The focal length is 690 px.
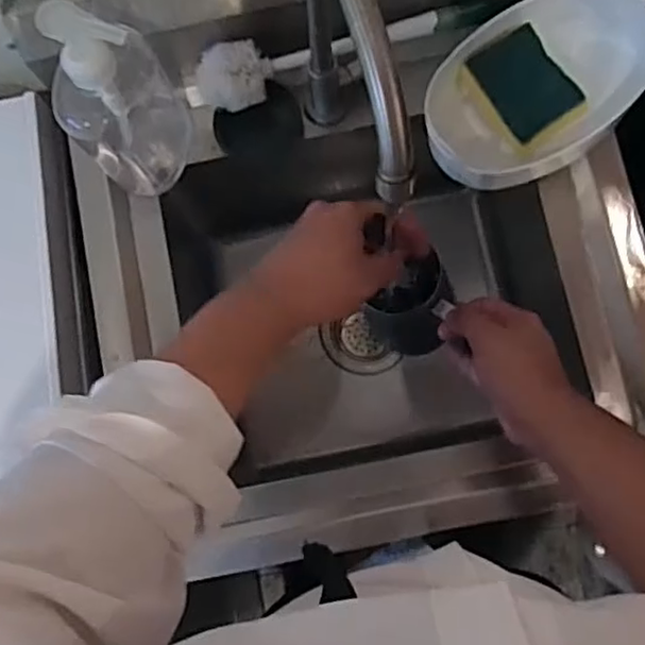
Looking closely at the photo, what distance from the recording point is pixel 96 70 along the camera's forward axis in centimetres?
50.6

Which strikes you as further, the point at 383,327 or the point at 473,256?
the point at 473,256

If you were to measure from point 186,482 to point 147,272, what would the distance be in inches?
12.09

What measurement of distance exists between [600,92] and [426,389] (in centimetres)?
37.8

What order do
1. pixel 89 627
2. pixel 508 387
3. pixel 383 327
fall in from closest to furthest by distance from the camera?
pixel 89 627
pixel 508 387
pixel 383 327

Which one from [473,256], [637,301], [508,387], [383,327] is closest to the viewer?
[508,387]

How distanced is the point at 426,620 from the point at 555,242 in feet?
1.473

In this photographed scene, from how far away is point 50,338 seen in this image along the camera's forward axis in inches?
23.52

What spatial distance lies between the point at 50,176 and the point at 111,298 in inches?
4.99

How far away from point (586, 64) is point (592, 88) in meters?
0.023

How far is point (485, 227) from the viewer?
0.842 metres

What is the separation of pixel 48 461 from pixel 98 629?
90 mm

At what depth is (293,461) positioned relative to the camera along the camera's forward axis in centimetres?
82.3

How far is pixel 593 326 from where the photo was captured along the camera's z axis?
24.47 inches

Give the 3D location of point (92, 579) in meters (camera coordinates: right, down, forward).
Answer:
(-0.115, 0.129, 0.347)

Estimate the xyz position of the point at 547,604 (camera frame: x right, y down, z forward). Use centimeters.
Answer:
(7.9, 9.9, 24.4)

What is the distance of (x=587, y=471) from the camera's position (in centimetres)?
46.3

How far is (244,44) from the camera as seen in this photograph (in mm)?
617

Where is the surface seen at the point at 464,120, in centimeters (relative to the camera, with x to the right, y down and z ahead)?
(13.4, -19.0, 65.4)

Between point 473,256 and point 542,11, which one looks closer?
point 542,11

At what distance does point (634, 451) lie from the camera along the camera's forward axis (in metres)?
0.448

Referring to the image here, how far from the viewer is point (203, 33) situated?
618 millimetres

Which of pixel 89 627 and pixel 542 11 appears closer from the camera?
pixel 89 627
